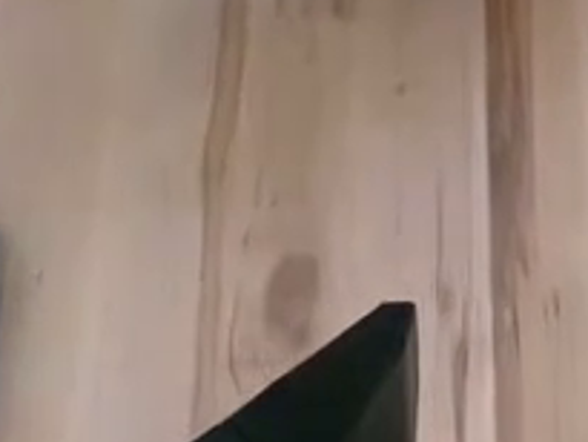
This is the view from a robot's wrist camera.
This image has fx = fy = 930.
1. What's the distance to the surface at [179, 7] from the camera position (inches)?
It's about 14.0in away.
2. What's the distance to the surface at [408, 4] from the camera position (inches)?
Close to 13.6in.
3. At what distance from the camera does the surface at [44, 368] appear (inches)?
12.3in from the camera.
